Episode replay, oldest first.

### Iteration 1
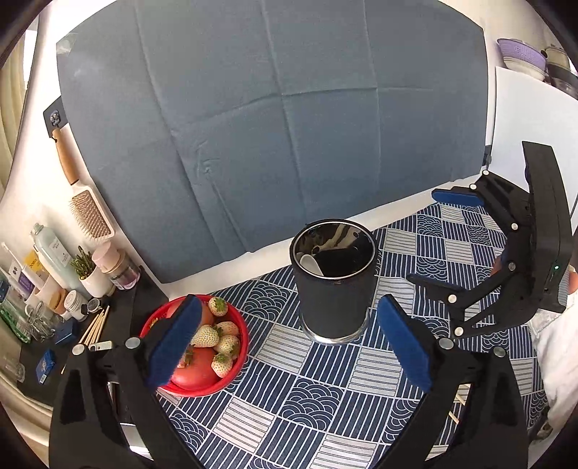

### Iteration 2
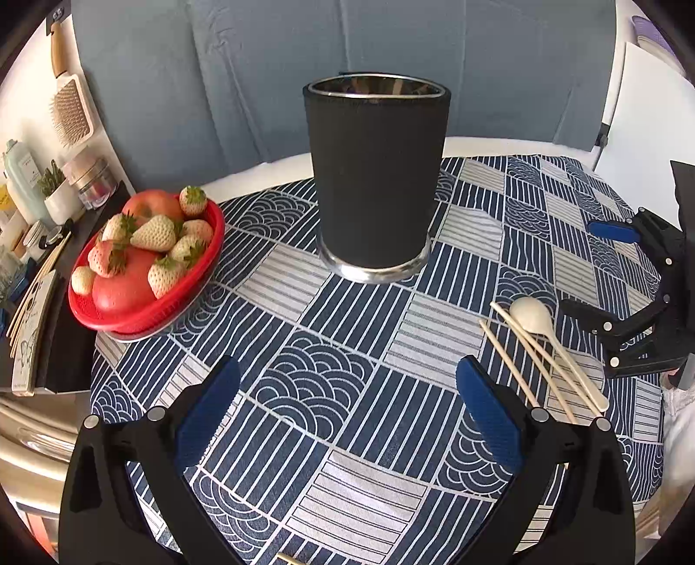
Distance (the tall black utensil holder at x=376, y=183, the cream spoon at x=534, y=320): 17.9 cm
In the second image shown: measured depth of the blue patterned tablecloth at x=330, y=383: 18.9 cm
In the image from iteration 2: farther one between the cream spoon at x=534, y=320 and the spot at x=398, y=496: the cream spoon at x=534, y=320
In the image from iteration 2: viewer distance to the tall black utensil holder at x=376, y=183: 16.9 cm
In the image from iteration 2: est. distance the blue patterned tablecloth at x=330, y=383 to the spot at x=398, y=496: 9.9 cm
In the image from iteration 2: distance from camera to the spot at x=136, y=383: 18.3 cm
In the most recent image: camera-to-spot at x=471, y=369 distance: 9.5 cm
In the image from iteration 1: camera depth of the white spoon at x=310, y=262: 30.6 cm
